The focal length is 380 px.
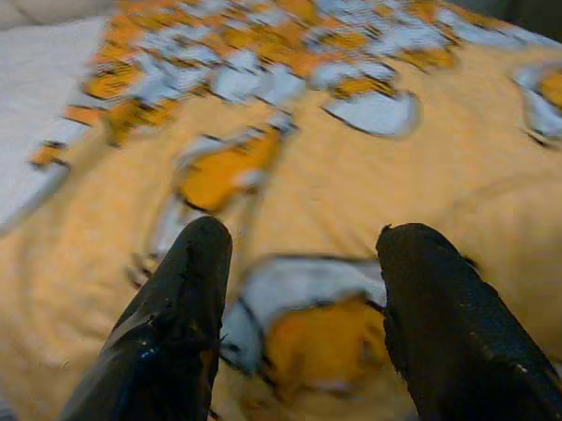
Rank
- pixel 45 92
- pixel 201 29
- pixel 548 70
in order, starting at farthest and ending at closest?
pixel 201 29 → pixel 45 92 → pixel 548 70

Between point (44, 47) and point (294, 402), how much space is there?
1.015 m

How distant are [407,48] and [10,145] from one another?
2.196ft

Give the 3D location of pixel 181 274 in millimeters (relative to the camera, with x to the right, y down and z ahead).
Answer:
(-19, 12, 72)

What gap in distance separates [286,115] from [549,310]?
0.369 meters

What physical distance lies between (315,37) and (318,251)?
1.869 feet

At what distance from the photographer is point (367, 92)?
0.537 metres

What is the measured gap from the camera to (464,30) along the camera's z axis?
70.4cm

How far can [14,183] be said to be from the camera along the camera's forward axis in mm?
479

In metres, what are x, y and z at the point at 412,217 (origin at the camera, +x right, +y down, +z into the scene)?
(0.130, 0.007, 0.372)

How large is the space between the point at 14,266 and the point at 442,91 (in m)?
0.560

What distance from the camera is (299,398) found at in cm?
37.8

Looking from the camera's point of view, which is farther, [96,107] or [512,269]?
[96,107]

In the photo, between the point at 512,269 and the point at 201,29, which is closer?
the point at 512,269

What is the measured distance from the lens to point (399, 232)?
3.78 inches

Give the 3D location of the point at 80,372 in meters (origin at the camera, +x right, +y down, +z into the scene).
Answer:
(-0.178, 0.144, 0.328)

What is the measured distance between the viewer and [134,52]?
0.757m

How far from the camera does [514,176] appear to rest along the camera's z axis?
15.78 inches

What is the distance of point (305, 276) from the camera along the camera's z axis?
1.160 ft

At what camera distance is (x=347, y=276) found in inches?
14.07

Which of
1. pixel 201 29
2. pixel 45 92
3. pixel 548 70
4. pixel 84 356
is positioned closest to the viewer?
pixel 84 356

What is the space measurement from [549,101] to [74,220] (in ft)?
1.937
